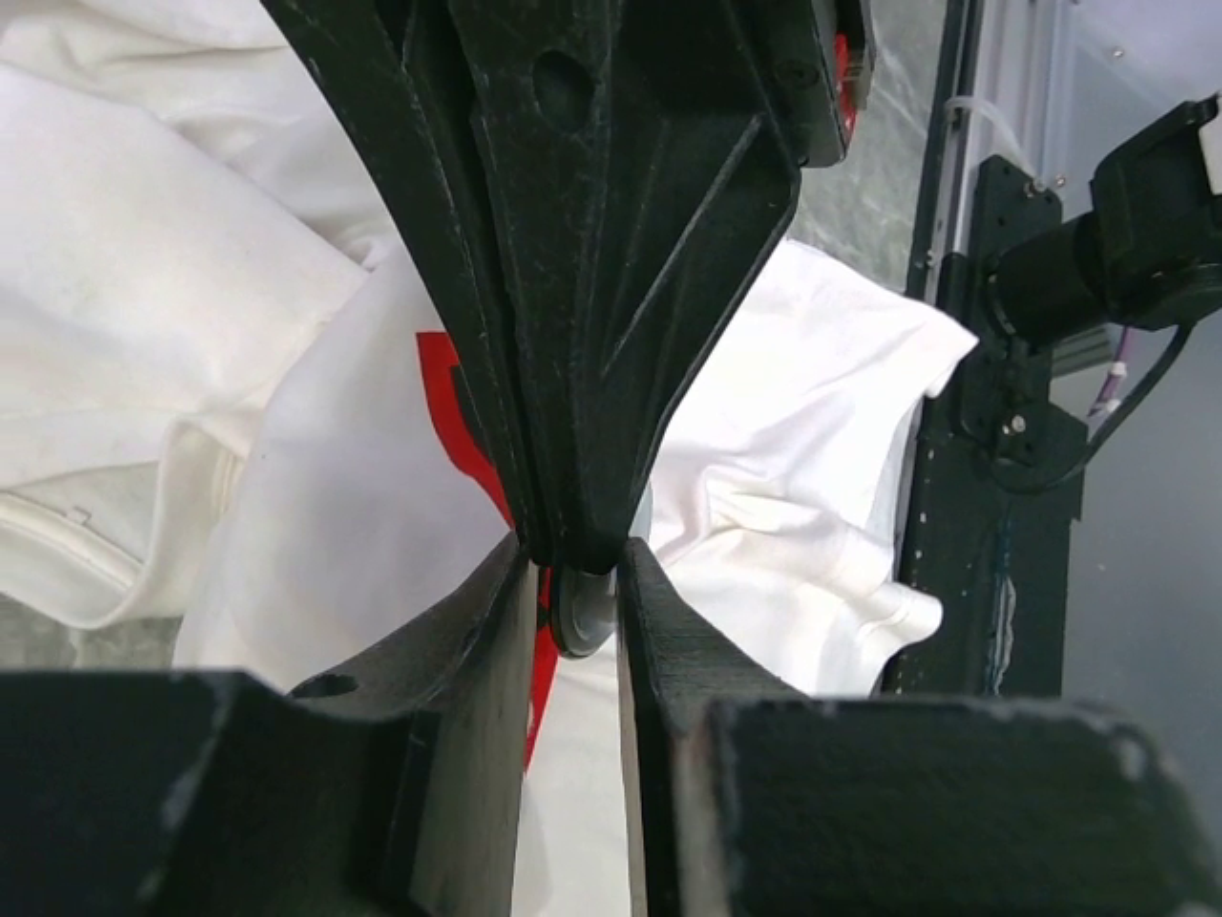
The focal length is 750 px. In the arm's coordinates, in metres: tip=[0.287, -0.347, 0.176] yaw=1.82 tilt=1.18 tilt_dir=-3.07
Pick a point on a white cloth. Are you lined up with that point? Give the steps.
White cloth: pixel (197, 237)
Spot straight below the gripper: (439, 602)
Offset right in the picture ≈ -0.095 m
Offset up in the picture ≈ 0.116 m
Picture right, in the arm's axes = (cos(yaw), sin(yaw)) = (cos(1.82), sin(1.82)) = (-0.247, 0.969)
Picture up, in the arm's axes = (-sin(yaw), cos(yaw)) = (-0.969, -0.247)
Move = offset right × picture right + offset up × picture up = -0.095 × (-0.247, 0.969) + 0.116 × (-0.969, -0.247) = (-0.089, -0.121) m
Target = tip + move = (0.287, -0.347) + (-0.089, -0.121) = (0.198, -0.468) m
Length of the move = √((-0.089)² + (-0.121)²) = 0.150 m
Lined up (within 0.02 m)? 0.150 ≥ 0.02, so no
